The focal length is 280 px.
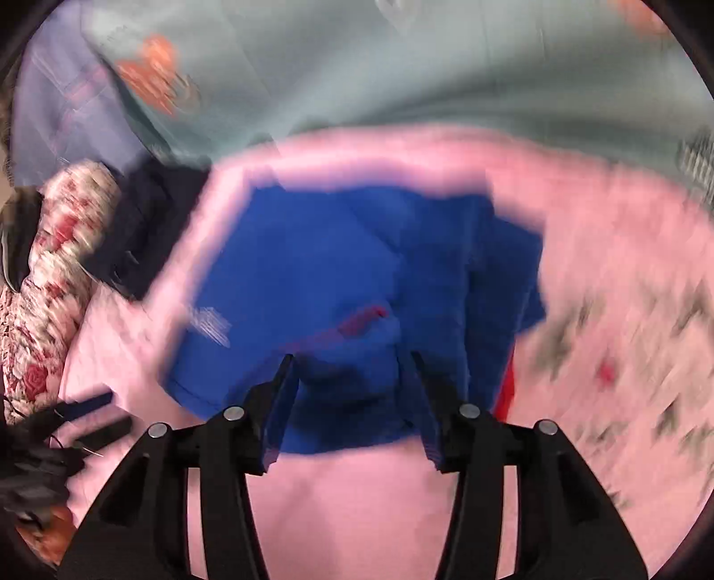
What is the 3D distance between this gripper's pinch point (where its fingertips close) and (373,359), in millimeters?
9

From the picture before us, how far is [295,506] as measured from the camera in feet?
0.412

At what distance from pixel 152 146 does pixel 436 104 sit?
46.8 centimetres

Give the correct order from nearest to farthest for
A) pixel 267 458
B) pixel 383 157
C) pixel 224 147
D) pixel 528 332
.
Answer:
pixel 267 458, pixel 528 332, pixel 383 157, pixel 224 147

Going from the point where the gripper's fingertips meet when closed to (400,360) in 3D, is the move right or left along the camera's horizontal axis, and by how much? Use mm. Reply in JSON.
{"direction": "right", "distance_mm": 20}

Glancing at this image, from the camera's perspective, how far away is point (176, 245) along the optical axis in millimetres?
282

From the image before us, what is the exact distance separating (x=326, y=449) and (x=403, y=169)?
0.222 metres

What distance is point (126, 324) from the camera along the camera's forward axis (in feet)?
0.838

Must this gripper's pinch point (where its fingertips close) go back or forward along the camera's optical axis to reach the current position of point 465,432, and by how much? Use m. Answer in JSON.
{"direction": "back", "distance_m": 0.061}

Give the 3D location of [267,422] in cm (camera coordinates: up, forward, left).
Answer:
(-3.9, 7.3, 2.6)

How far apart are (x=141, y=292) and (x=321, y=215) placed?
0.248 m

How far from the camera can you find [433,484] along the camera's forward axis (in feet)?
0.383

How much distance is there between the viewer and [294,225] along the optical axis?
0.175 m

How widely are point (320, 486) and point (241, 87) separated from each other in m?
0.388

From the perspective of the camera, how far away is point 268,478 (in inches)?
5.46

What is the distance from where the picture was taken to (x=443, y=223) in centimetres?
13.6

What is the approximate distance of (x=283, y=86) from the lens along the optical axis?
23.4 centimetres

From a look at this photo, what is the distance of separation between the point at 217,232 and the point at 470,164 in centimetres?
26.6

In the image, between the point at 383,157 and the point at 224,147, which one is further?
the point at 224,147

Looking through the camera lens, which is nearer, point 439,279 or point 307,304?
point 439,279

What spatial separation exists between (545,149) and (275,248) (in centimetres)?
25.2

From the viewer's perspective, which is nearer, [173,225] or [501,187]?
[501,187]

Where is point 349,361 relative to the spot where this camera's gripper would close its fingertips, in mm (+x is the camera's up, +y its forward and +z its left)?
(2, 3, 3)

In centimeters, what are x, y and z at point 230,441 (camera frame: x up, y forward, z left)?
(-4.1, 6.1, 3.3)

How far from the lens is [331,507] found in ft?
0.399

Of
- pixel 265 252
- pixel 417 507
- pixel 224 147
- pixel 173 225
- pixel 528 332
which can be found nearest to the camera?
pixel 417 507

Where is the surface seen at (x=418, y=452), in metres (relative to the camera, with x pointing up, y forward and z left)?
(-0.088, 0.128, -0.035)
